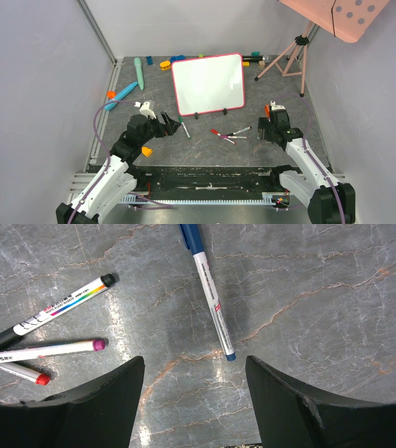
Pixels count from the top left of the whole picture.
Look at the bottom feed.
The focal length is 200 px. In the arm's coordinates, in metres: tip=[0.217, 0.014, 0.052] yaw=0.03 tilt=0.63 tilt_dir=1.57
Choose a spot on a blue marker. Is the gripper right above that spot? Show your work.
Blue marker: at (212, 293)
Spot straight below the gripper: (194, 342)
Error right in the image: about 0.015 m
Error up in the image: about 0.046 m
Image right, in the arm's axes = (cos(yaw), sin(yaw)) = (cos(0.03), sin(0.03)) = (1.000, 0.030)
Image up, in the arm's axes = (-sin(yaw), cos(yaw)) = (-0.030, 1.000)
Move = error right * image right + error up * image up = 0.015 * (1.000, 0.030) + 0.046 * (-0.030, 1.000) = (0.014, 0.046) m
New position = tip + move = (0.217, 0.014) + (0.014, 0.046) = (0.231, 0.060) m
Distance to move = sqrt(0.014^2 + 0.046^2) = 0.048 m
Lined up (within 0.02 m)? 0.048 >= 0.02, so no
